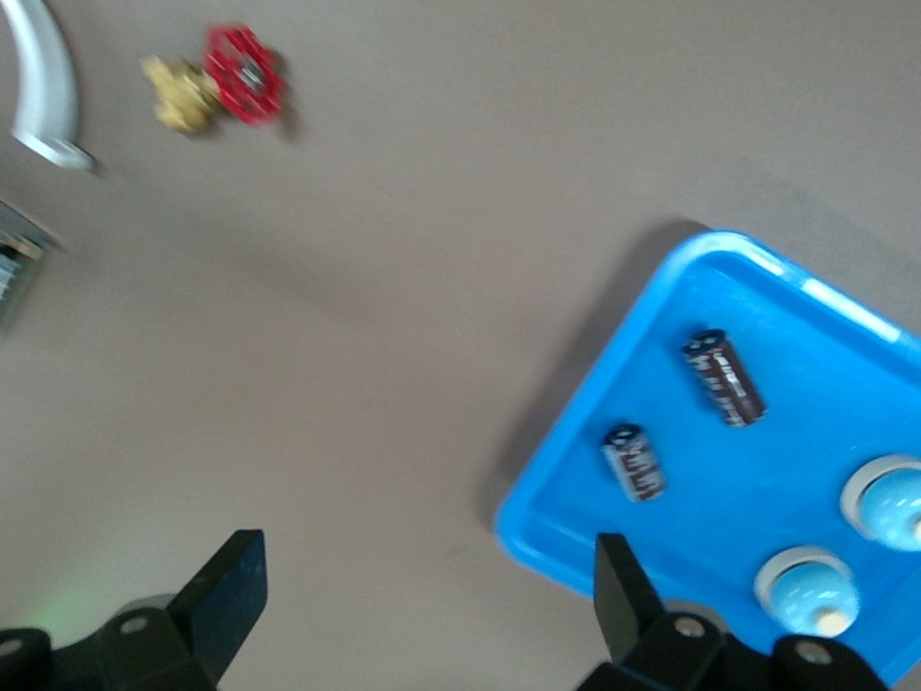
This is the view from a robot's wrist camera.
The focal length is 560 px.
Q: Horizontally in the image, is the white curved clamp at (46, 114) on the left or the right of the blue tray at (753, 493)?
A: Left
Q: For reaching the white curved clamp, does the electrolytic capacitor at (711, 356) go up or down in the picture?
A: Up
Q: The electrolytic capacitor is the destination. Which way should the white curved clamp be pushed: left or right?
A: Right
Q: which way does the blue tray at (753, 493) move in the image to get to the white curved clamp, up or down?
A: Up
